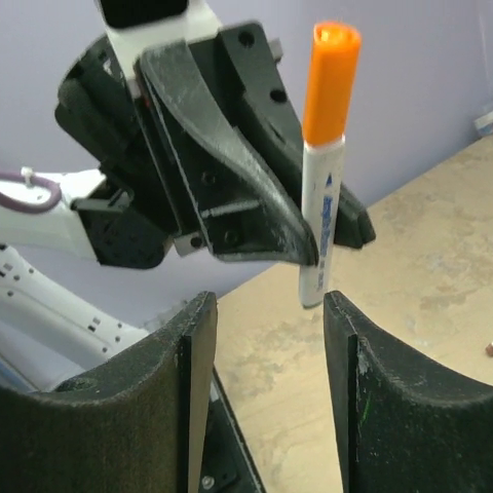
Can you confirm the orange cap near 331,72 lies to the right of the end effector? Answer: Yes.
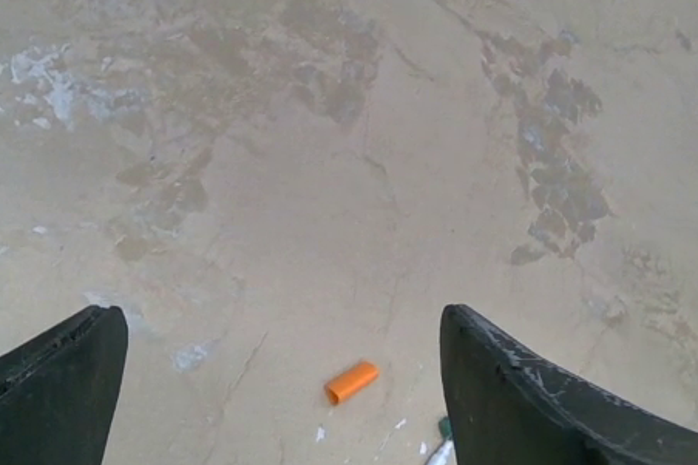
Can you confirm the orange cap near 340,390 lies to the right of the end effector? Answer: Yes.
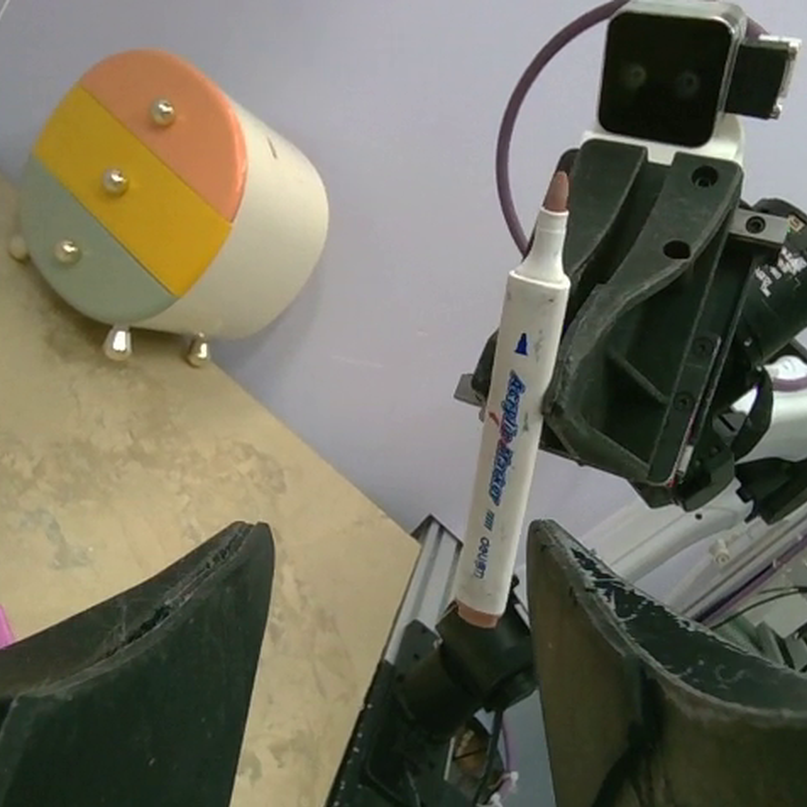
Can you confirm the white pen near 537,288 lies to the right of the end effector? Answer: Yes.
